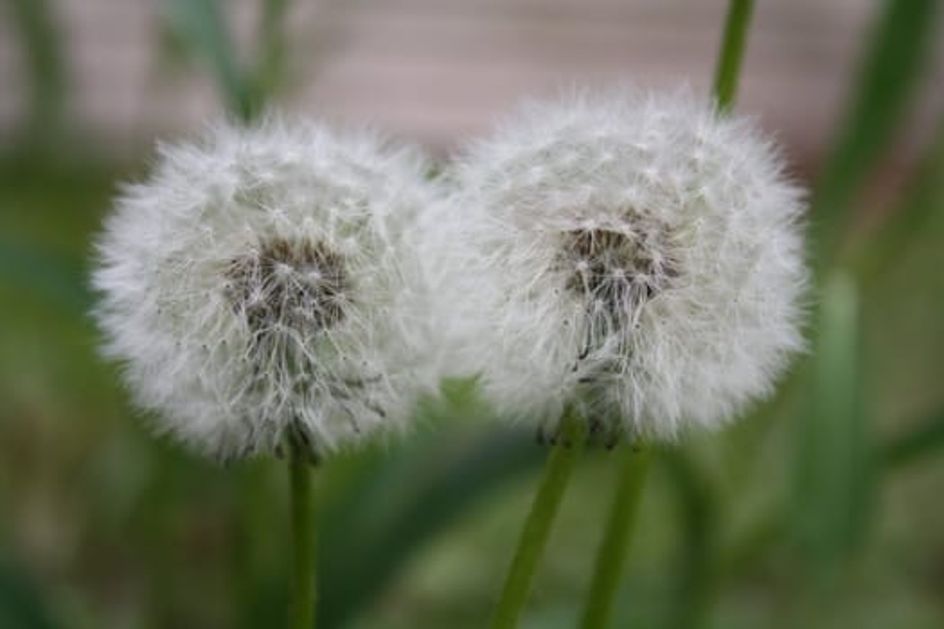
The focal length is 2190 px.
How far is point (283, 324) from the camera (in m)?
0.258
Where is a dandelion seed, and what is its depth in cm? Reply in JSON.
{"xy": [623, 265], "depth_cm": 25.5}
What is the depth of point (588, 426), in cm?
25.1
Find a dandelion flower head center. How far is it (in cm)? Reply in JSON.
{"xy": [288, 286], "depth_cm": 25.8}
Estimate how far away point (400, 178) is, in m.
0.278
